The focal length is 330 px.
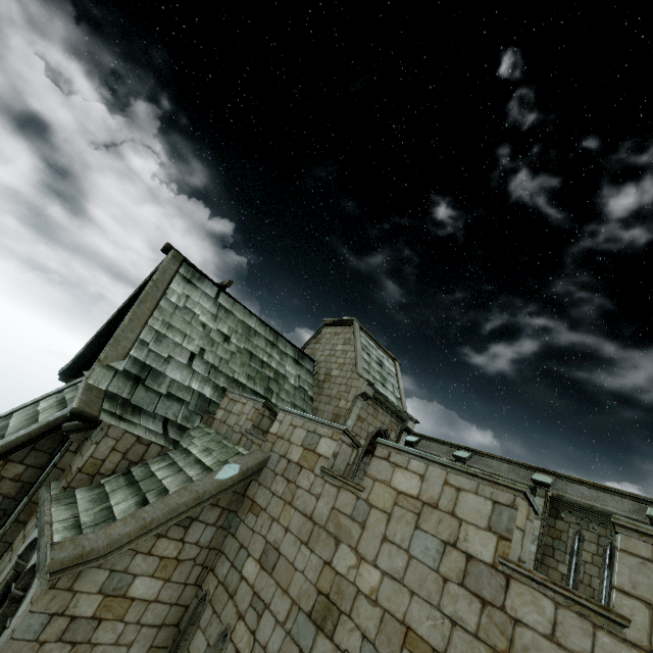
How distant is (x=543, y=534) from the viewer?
13586 millimetres

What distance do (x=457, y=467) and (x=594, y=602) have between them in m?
1.79

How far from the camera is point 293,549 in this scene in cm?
567

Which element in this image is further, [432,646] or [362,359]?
[362,359]

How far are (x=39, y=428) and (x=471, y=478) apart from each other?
945cm

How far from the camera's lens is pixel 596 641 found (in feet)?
9.95

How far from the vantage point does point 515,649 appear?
3.32 metres

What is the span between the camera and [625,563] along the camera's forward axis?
3.19 metres

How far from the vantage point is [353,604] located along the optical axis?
14.9ft

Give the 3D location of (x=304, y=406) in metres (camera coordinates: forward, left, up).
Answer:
(15.14, 1.02, -3.71)

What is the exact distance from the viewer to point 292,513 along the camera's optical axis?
6.13 m

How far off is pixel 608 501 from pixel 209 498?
15477mm

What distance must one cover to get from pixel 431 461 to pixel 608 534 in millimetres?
13366

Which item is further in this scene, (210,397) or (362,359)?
(362,359)

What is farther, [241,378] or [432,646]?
[241,378]

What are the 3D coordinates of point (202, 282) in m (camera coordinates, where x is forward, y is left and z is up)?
(13.47, 5.11, 1.83)

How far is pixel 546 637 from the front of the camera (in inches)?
128

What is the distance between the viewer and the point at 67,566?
506cm

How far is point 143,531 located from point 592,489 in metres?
16.6

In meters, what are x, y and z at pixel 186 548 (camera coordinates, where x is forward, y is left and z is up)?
(6.42, 2.76, -4.36)

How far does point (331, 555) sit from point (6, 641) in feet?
16.3

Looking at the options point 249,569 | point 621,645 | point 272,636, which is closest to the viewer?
point 621,645

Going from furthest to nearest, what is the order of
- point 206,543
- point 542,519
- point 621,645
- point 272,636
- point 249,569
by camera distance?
point 542,519 > point 206,543 > point 249,569 > point 272,636 > point 621,645
